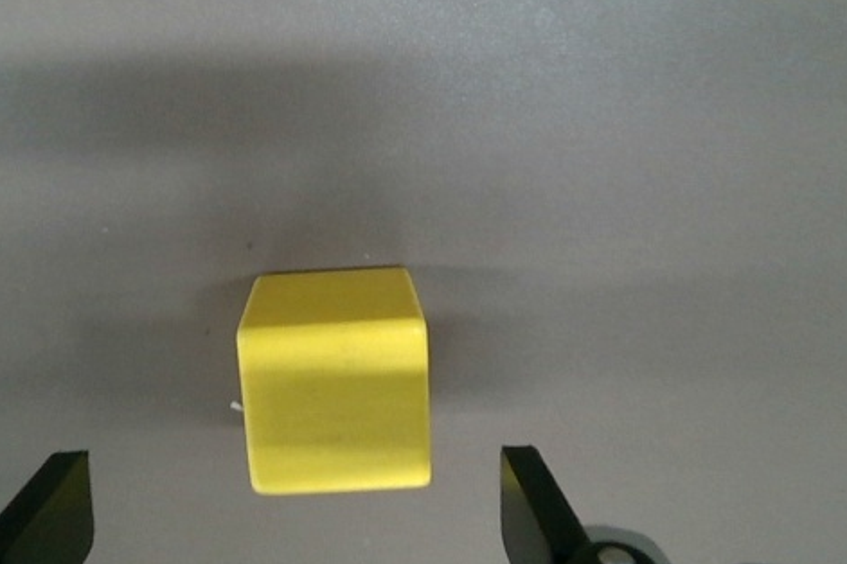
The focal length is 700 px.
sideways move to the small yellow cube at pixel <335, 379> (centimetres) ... 0.9 to the right
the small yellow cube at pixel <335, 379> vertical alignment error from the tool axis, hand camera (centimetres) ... 1.2 up
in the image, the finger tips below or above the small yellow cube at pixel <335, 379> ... below
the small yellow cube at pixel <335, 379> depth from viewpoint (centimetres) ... 18.3
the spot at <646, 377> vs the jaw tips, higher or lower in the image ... higher
